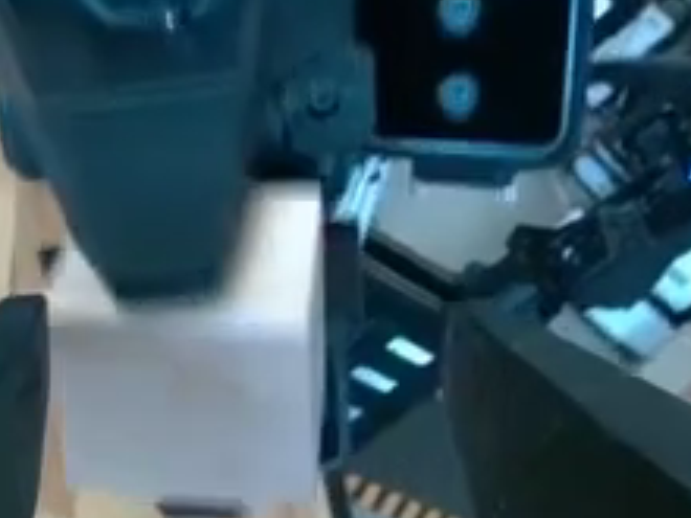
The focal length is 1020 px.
Estimate, in the real 3D scene, the distance from the point at 293,233 to the point at 617,428. Answer in millimetres.

63 millimeters

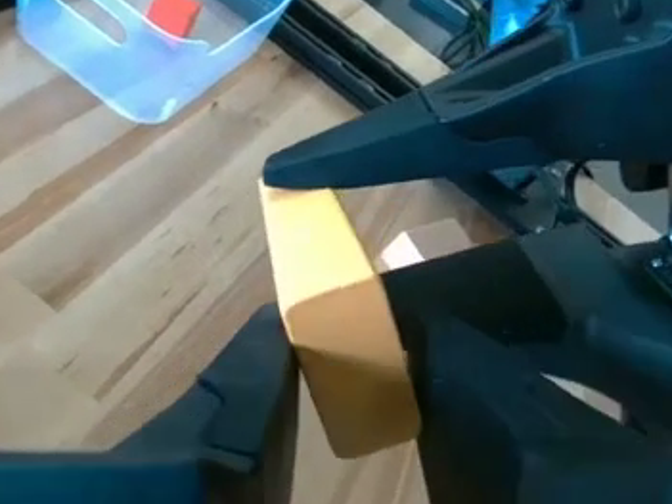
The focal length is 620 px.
Estimate, in the real 3D scene, the distance from the point at 104,368 to the point at 311,160. Answer in millimetres.

223 millimeters

